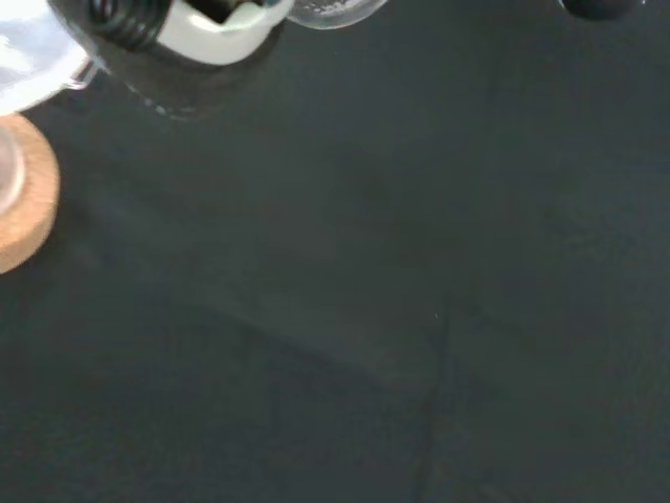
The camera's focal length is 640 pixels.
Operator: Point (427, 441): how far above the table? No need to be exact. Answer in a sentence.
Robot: Its height is 0 cm.
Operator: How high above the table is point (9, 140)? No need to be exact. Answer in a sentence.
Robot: It's 3 cm up.
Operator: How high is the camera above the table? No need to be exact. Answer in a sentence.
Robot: It's 31 cm up.
